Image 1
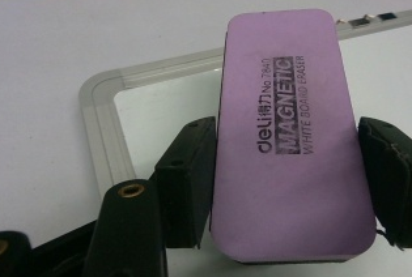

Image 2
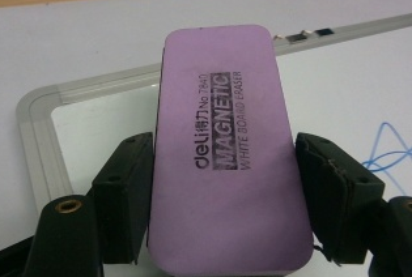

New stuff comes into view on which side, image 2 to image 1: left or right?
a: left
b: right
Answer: a
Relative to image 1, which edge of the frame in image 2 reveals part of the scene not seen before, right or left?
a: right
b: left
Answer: a
